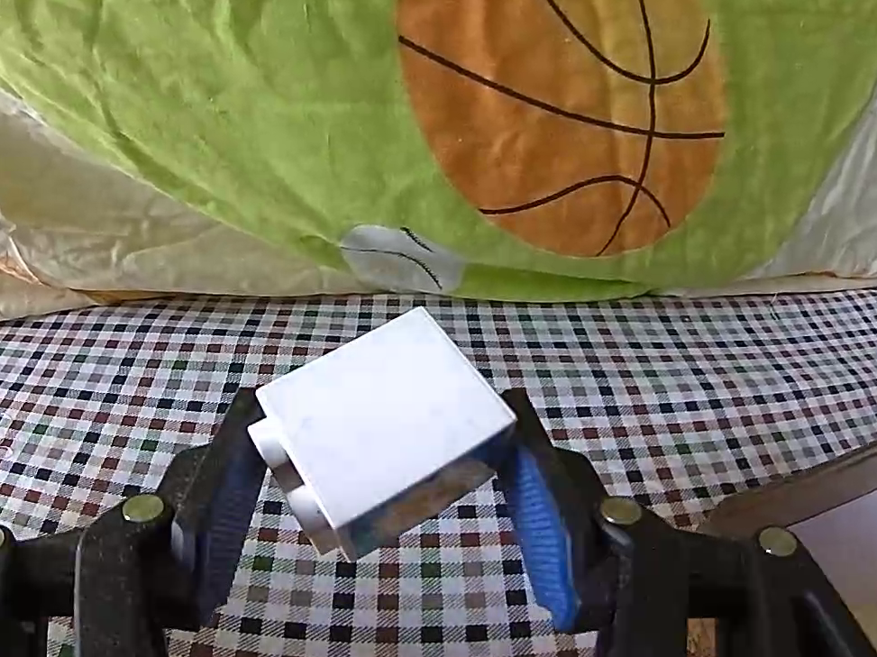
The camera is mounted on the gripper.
> How wide do my fingers need to spread to hold the white block at column 383, row 428? In cm, please. Number only.
4.2
> How far back from the lens is the white block at column 383, row 428? In cm, please. Number only.
9.3
